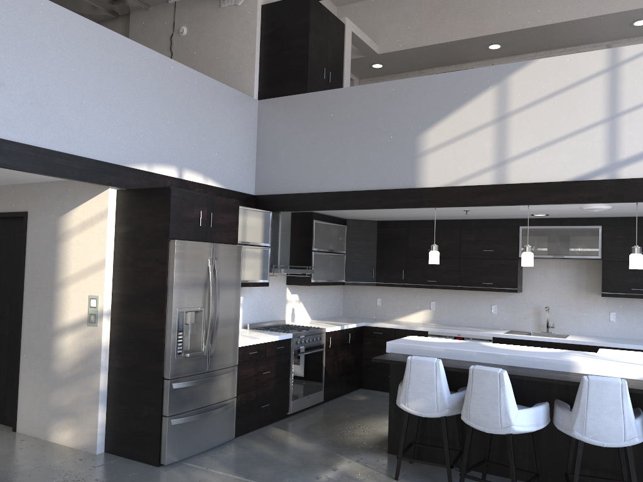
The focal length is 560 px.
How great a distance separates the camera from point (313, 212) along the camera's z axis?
6.85m

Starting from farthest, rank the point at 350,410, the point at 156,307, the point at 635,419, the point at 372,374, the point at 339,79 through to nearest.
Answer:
the point at 372,374
the point at 339,79
the point at 350,410
the point at 156,307
the point at 635,419

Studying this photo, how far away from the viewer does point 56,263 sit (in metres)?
4.92

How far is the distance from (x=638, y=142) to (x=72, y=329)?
4.96 metres

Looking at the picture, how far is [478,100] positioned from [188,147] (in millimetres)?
2790

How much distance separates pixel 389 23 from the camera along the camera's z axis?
7.73 metres

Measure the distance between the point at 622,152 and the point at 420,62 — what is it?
4.09 meters

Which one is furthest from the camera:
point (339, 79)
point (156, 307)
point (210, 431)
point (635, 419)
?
point (339, 79)

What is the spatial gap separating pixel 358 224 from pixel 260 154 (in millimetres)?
1955

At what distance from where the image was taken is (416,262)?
24.5ft

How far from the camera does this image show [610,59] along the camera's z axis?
4.64 meters

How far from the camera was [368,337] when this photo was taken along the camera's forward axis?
739 centimetres

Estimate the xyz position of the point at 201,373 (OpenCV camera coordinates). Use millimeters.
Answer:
(-990, 1023, 4609)

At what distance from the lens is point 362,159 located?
5.72m

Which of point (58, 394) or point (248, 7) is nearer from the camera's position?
point (58, 394)

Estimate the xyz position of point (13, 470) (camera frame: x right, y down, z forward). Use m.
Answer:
(-2.30, 1.65, 4.15)

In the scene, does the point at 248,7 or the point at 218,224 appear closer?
the point at 218,224

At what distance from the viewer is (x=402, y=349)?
15.7 feet

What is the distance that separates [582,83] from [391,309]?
13.5 ft

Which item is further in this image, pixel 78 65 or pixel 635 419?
pixel 78 65

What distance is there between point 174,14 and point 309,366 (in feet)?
15.5

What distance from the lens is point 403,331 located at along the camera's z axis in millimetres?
7158

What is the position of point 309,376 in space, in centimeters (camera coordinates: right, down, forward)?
(-14, 141, 619)
